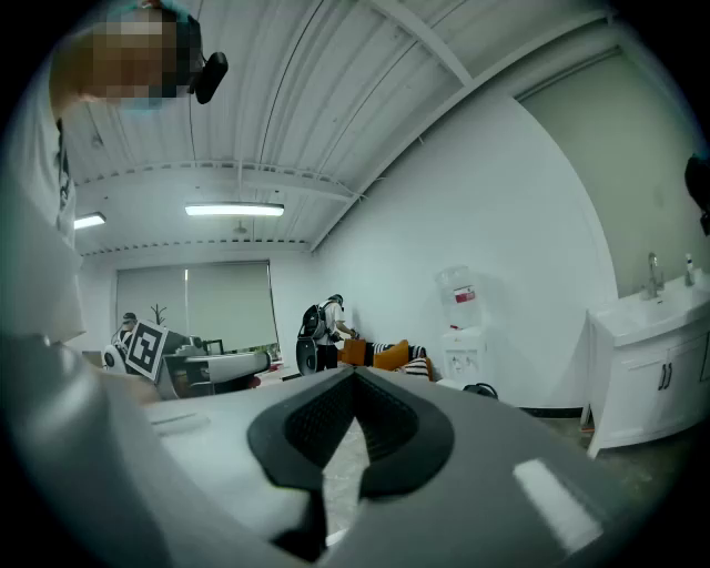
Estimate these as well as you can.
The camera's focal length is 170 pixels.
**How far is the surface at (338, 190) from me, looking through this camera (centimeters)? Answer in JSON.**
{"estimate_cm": 221.5}

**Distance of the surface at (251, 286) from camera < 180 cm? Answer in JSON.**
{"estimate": false}

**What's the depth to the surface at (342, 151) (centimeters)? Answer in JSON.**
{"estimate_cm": 167.7}

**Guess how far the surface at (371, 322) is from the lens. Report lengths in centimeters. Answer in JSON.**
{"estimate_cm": 232.5}

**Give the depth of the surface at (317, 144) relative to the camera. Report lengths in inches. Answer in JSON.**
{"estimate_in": 60.0}

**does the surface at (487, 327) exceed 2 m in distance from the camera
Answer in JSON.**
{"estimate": false}

